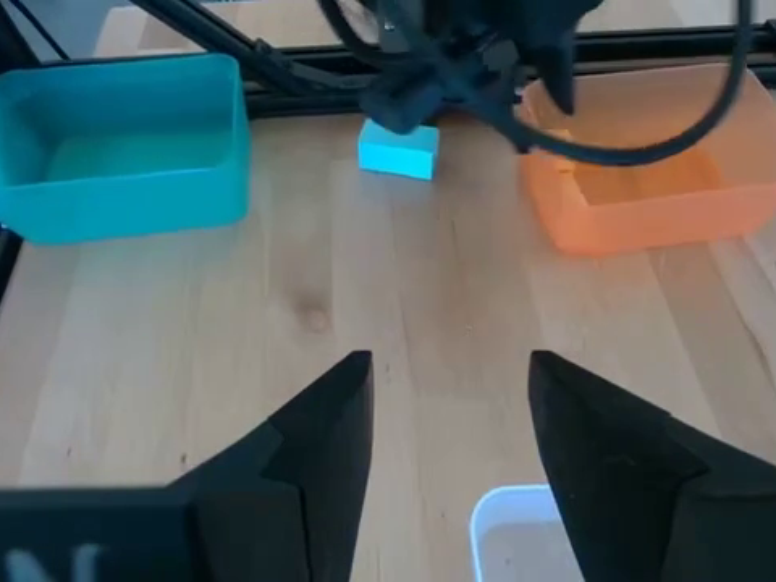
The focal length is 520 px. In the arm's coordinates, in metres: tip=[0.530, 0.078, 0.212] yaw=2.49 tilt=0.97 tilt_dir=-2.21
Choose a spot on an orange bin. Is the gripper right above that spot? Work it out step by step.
Orange bin: pixel (707, 194)
Going straight down, the gripper lands at: (443, 545)
Offset right in the image ≈ 0.186 m
Offset up in the image ≈ 0.208 m
Image right, in the arm's axes = (cos(yaw), sin(yaw)) = (cos(2.49), sin(2.49)) = (-0.795, 0.606)
Image up, in the arm's axes = (-sin(yaw), cos(yaw)) = (-0.606, -0.795)
Move = offset right × image right + offset up × image up = 0.186 × (-0.795, 0.606) + 0.208 × (-0.606, -0.795) = (-0.274, -0.053) m
Goal = tip + move = (0.530, 0.078) + (-0.274, -0.053) = (0.256, 0.025) m
Length of the move = √((-0.274)² + (-0.053)²) = 0.279 m
Lined up (within 0.02 m)? 0.279 ≥ 0.02, so no
